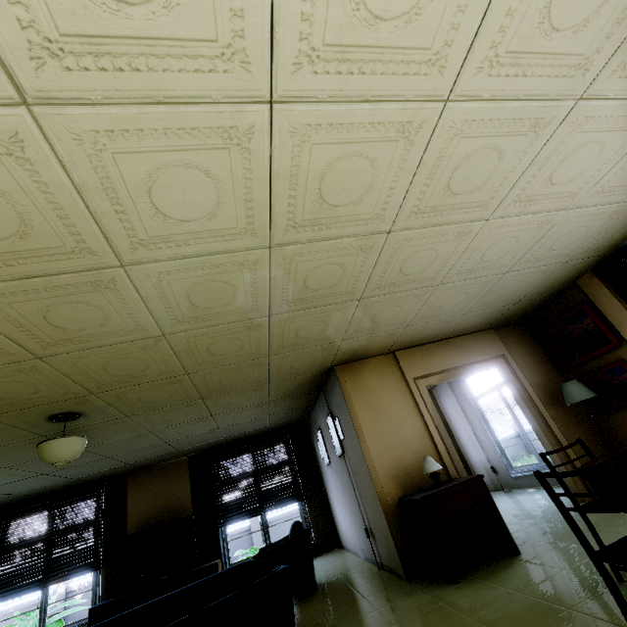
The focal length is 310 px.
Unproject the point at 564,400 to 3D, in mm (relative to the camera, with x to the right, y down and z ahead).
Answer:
(4183, 1443, 5219)

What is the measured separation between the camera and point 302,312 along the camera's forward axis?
10.8 feet

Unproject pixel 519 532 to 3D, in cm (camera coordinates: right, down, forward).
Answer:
(270, 286, 410)

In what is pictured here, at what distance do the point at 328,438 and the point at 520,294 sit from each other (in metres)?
4.26

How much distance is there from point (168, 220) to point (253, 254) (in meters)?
0.63

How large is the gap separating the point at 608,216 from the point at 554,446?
134 inches

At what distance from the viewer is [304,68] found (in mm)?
1429

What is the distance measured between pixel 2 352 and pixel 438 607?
4.32 meters

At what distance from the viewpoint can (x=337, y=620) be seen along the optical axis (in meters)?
3.29

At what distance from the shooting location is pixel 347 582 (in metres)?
4.44

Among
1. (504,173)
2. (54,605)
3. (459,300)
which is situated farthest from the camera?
(54,605)

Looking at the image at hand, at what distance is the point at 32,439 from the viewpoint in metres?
4.11

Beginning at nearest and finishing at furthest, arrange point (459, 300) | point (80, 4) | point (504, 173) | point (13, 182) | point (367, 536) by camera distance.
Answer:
point (80, 4)
point (13, 182)
point (504, 173)
point (459, 300)
point (367, 536)

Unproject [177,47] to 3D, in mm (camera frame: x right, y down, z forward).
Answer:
(-539, -1056, 1245)

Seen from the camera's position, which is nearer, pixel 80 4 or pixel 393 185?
pixel 80 4

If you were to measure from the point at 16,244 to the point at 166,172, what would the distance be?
3.14 feet

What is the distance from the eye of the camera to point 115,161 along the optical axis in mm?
1533

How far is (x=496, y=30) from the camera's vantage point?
153 cm

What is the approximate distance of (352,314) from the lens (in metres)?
3.70

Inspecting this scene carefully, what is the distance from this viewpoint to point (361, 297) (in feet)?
11.2

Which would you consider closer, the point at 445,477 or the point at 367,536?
the point at 445,477

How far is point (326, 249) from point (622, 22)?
205 centimetres
